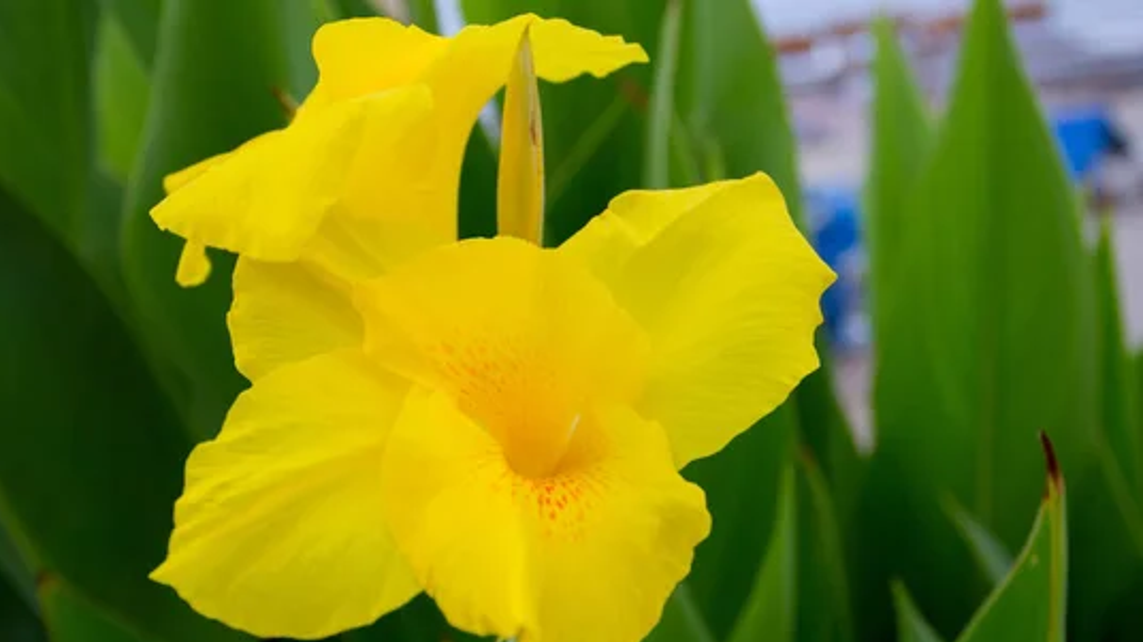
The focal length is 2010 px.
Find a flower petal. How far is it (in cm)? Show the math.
Position in the image: (542, 540)
Endpoints: (384, 459), (662, 604)
Apparent size = √((662 - 384)² + (604 - 459)²) = 314 px
Real size ≈ 5.2 cm
Depth = focal length · real size / apparent size = 2010 · 5.2 / 314 = 33.3 cm
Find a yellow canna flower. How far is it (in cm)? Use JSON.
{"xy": [468, 370], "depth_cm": 36.3}
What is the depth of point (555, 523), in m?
0.339
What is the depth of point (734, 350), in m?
0.357
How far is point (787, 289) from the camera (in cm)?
35.6
